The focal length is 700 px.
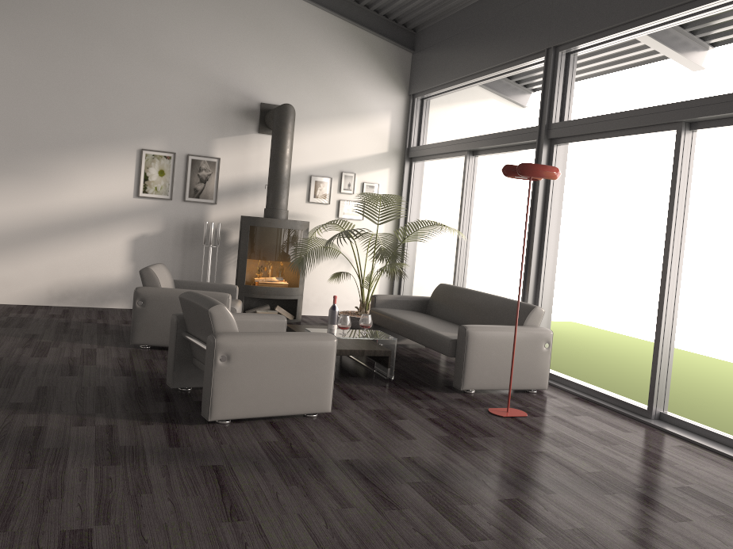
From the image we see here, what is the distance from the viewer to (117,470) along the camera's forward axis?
339 cm

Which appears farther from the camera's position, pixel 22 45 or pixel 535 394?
pixel 22 45

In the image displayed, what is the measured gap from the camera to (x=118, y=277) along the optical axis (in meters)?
8.42

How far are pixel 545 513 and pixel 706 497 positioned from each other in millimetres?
1039

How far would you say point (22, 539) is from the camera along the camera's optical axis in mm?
2638

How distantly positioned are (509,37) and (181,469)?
5.54 m

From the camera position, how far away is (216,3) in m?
8.49

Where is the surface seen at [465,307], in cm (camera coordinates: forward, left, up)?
(680, -96, -32)

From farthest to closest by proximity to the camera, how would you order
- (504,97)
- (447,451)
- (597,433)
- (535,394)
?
(504,97)
(535,394)
(597,433)
(447,451)

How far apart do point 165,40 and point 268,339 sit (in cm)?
545

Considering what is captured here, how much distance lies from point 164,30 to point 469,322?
5.05 metres

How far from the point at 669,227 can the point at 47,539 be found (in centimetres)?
441

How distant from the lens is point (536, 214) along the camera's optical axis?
6.56 metres

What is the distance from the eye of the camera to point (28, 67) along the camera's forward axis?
785 cm

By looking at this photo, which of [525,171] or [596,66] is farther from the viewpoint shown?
[596,66]

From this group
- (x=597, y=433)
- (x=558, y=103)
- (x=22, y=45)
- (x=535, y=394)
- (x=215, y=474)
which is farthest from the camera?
(x=22, y=45)

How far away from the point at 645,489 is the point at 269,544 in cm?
211

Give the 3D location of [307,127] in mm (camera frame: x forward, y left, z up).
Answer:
(9050, 765, 1911)

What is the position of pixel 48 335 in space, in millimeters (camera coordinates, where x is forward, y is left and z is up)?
(6462, 2894, -554)

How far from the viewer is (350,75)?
30.1ft

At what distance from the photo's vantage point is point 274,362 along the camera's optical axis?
14.2 feet

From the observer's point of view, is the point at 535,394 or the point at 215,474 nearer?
the point at 215,474

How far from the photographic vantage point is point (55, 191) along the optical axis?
8088 mm
